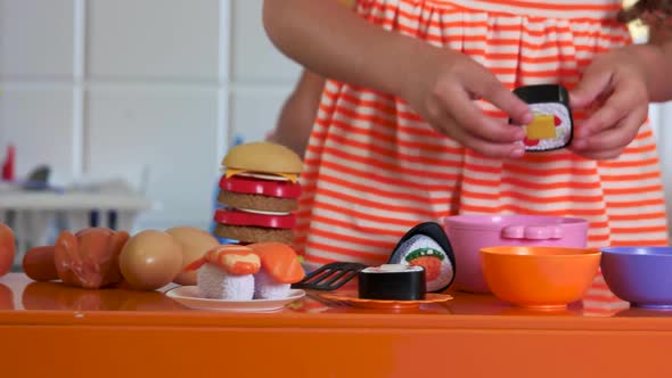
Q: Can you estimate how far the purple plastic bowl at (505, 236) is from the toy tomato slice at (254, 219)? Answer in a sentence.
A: It comes to 0.23 m.
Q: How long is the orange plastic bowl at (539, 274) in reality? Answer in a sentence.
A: It comes to about 0.09 m.
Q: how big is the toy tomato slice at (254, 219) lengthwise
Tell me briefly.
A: Around 0.07 m, longest side.
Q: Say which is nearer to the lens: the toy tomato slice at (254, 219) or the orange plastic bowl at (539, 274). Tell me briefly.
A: The orange plastic bowl, it seems.
